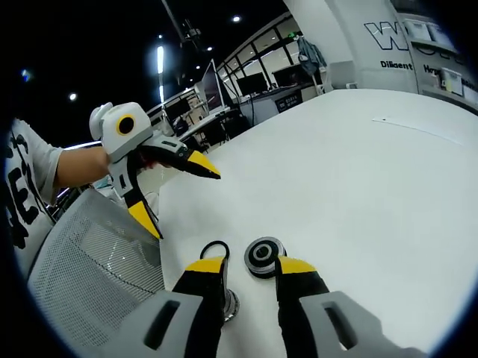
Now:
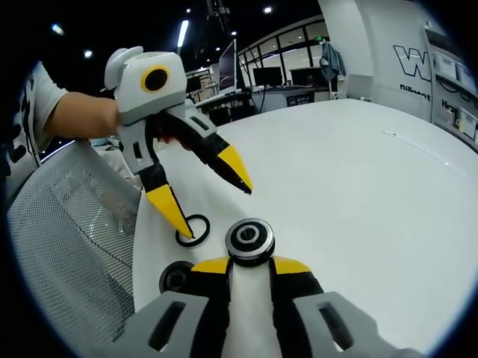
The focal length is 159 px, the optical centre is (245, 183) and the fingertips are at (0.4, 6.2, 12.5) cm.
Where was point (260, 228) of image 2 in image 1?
[272, 245]
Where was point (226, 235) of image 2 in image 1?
[244, 255]
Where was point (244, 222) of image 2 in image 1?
[258, 242]
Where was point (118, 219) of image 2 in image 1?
[143, 256]
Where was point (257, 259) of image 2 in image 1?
[272, 271]
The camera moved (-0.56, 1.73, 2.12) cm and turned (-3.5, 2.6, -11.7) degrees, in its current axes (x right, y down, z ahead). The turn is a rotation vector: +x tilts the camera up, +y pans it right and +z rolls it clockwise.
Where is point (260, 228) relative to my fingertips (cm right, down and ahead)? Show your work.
Same point in image 1: (272, 245)
Lens distortion: small
Without the rotation = (272, 245) rotated by (3.5, -2.6, 11.7) degrees = (252, 237)
Disparity in y = 237 - 228 = 9 px, too small to triangulate
Depth ≈ 13.1 cm
Right of the camera ≈ 1.2 cm
Down from the camera ≈ 3.9 cm
Offset = (right, down, depth) - fingertips = (1.2, 3.9, 13.1) - (0.4, 6.2, 12.5) = (0.8, -2.3, 0.6) cm
Is that point where the fingertips would close? no
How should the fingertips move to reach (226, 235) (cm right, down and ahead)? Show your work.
Same point in image 1: (244, 255)
Lens distortion: small
Without the rotation = (244, 255) rotated by (3.5, -2.6, 11.7) degrees = (224, 242)
Disparity in y = 242 - 235 = 7 px, too small to triangulate
Depth ≈ 13.5 cm
Right of the camera ≈ -1.7 cm
Down from the camera ≈ 4.6 cm
Offset = (right, down, depth) - fingertips = (-1.7, 4.6, 13.5) - (0.4, 6.2, 12.5) = (-2.1, -1.6, 1.0) cm
Is that point where the fingertips would close? maybe
